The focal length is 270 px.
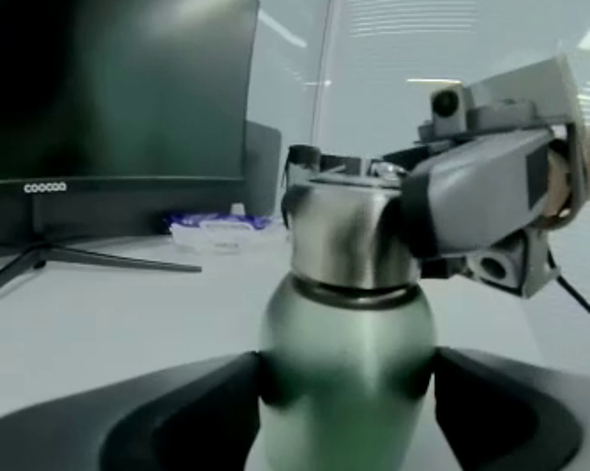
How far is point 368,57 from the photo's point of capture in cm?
76.7

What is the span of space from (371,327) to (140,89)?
0.370 m

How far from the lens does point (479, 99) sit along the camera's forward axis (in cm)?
12.3

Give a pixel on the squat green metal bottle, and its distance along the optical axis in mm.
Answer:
(340, 362), 66 mm

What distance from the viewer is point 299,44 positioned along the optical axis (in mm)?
737

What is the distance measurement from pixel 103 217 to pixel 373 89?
2.689ft

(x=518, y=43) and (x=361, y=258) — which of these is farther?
(x=518, y=43)

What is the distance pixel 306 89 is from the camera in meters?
0.829

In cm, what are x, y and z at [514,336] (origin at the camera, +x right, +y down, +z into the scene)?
(23.4, 11.5, 22.0)

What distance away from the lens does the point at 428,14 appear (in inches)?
24.68

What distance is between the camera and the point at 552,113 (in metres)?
0.086

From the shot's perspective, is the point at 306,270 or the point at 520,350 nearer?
the point at 306,270

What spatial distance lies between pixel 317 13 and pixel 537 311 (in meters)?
1.226

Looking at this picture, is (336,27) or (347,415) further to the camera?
(336,27)

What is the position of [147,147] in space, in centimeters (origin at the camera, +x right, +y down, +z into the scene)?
(-19.2, -11.0, 31.8)

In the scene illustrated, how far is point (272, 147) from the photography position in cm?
68.9

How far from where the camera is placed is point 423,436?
0.129 meters

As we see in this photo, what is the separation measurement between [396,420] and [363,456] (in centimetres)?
1.7
